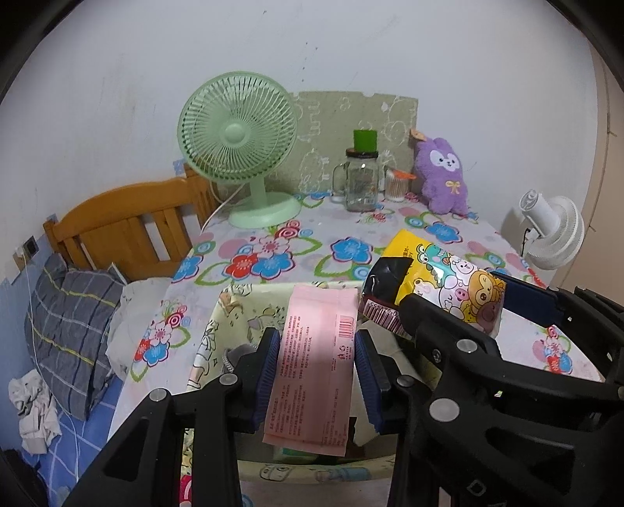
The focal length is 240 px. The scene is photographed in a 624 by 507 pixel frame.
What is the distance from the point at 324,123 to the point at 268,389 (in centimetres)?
60.9

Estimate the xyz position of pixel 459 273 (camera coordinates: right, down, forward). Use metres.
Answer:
(0.073, 0.000, 0.106)

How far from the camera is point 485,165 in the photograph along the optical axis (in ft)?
1.876

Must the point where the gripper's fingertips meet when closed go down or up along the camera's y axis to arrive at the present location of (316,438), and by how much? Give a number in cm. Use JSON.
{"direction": "down", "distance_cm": 4.3}

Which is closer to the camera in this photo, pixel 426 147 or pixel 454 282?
pixel 454 282

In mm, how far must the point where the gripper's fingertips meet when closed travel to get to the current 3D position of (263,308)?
96

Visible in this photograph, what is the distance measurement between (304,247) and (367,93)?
1.423 ft

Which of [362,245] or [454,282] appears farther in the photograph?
[362,245]

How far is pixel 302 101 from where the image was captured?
48.4 cm

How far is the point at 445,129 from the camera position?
0.516 meters

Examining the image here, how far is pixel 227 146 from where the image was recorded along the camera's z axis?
1.122 feet

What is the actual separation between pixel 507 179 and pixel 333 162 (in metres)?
0.632

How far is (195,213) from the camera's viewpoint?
25.27 inches

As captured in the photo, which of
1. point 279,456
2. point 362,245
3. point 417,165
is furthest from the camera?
point 417,165

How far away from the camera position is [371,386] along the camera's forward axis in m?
0.079

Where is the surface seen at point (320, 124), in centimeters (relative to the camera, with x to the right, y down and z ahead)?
(1.5, -37.5, 52.5)

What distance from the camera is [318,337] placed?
0.119m

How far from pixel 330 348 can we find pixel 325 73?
24.11 inches

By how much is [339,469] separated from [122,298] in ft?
2.404

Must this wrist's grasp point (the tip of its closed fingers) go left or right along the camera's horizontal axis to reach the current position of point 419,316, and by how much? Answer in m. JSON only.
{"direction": "right", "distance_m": 0.045}

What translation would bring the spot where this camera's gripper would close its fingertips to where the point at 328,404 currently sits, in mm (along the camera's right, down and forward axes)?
(7, 27, -29)

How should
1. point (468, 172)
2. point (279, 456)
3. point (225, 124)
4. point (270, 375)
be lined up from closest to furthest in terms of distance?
1. point (270, 375)
2. point (279, 456)
3. point (225, 124)
4. point (468, 172)

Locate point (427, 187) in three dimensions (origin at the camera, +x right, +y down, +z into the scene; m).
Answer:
(0.281, -0.211, 0.524)

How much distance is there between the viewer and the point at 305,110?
0.500 metres

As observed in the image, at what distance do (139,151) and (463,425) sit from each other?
0.816 m

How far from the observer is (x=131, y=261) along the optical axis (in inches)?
27.73

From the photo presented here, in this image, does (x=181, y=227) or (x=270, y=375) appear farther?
(x=181, y=227)
